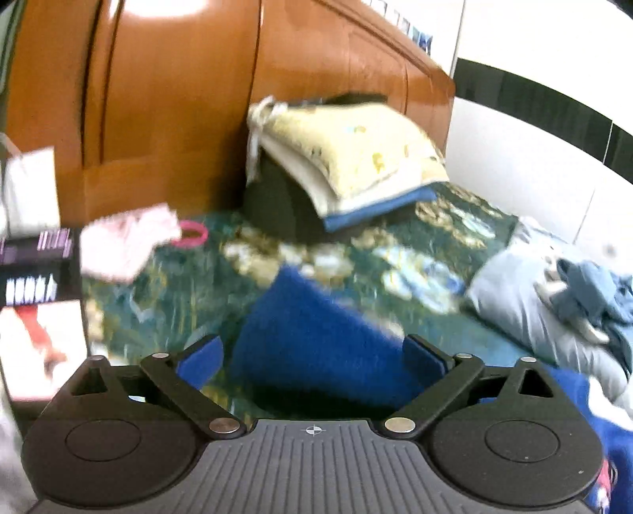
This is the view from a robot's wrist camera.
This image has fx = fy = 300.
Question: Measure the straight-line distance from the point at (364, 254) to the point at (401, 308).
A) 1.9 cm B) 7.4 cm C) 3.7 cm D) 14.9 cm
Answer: D)

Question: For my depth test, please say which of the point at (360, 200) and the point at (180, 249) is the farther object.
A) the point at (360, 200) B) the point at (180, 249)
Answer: A)

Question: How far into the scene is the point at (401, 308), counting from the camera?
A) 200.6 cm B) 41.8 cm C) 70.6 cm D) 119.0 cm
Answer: B)

